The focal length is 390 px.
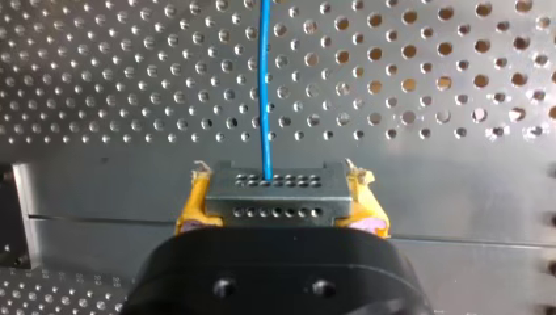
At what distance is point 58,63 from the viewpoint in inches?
13.19

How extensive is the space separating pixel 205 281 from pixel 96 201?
1.069 ft

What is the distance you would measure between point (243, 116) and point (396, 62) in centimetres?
11.7

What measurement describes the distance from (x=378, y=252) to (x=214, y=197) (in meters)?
0.05

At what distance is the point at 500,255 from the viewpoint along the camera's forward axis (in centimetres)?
26.7

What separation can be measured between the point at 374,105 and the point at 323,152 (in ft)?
0.16

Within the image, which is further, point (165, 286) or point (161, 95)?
point (161, 95)

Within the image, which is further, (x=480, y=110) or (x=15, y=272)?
(x=15, y=272)

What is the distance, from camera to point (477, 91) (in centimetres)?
25.2

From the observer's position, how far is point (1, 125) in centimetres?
35.6

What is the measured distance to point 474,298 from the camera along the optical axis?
27.8cm

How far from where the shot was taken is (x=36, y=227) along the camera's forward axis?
1.260 ft

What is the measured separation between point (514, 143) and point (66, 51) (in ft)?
1.15

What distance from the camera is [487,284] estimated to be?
0.898 ft

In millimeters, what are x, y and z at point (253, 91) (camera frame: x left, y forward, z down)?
(20, 299, -59)

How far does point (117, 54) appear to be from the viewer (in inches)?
12.68

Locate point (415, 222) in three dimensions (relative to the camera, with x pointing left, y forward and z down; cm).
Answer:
(-9.6, 28.1, 3.8)

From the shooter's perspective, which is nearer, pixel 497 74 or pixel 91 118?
pixel 497 74

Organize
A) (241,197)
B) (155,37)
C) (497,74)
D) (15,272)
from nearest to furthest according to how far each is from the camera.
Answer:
(241,197)
(497,74)
(155,37)
(15,272)

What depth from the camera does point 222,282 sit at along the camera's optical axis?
0.07m

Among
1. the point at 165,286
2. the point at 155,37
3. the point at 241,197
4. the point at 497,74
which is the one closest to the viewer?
the point at 165,286

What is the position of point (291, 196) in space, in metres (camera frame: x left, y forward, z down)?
(-0.003, 0.112, 0.008)

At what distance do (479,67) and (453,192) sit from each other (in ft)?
0.27
